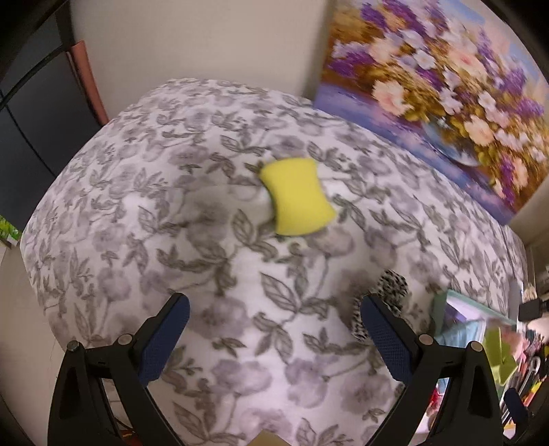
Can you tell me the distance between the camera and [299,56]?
35.9cm

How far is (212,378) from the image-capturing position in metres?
0.19

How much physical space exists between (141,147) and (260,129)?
0.807ft

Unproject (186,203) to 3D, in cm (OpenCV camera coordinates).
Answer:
(-12.5, -4.7, 28.2)

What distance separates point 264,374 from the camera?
0.20 m

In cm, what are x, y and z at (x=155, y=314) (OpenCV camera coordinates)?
(-14.4, 9.6, 21.6)

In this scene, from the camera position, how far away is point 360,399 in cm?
18.0

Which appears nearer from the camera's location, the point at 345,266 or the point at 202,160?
the point at 345,266

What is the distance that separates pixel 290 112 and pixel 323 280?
0.35 m

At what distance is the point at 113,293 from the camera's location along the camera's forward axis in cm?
22.0

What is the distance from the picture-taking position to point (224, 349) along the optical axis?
0.677ft

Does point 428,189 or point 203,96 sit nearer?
point 428,189

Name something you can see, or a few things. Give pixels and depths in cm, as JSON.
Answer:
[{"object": "floral cloth", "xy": [137, 191], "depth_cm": 28.9}]

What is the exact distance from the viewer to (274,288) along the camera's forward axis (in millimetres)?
239

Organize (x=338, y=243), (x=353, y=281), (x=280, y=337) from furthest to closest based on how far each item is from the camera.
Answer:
(x=338, y=243)
(x=353, y=281)
(x=280, y=337)

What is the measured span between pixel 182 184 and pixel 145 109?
0.34m

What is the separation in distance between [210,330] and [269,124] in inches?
14.32

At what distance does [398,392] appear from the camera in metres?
0.18
